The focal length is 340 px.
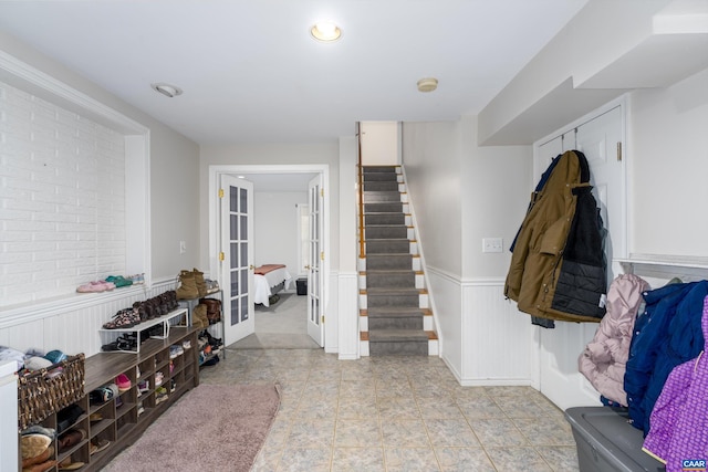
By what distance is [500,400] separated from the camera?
105 inches

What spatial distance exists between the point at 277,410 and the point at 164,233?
5.97 ft

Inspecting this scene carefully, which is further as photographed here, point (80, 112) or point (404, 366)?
point (404, 366)

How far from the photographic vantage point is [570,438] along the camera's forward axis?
216 centimetres

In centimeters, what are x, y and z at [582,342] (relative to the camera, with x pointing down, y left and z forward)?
(71, -153, 229)

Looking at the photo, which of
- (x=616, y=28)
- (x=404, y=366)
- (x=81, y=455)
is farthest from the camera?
(x=404, y=366)

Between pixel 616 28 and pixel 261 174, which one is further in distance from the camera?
pixel 261 174

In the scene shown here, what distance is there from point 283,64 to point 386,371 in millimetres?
2699

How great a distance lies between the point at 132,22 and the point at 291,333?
3650 mm

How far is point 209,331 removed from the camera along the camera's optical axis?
3721 millimetres

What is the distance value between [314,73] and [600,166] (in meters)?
1.86

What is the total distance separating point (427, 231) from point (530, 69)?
240 cm

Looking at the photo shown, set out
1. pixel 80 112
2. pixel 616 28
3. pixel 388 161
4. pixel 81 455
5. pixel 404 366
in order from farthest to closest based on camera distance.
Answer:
pixel 388 161, pixel 404 366, pixel 80 112, pixel 81 455, pixel 616 28

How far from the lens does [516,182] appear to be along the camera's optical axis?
290cm

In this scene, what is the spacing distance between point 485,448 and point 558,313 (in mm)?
931

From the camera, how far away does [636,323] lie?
1526 mm

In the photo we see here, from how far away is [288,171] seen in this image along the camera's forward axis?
3814 millimetres

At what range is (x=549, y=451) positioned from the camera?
2.04 m

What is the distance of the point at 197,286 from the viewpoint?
10.3 ft

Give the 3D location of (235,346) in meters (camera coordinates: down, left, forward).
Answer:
(1.28, 1.38, 3.97)

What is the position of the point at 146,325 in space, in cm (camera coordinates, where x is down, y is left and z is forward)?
(63, 146, 241)

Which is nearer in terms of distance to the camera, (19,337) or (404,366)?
(19,337)

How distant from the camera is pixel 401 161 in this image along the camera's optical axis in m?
6.40
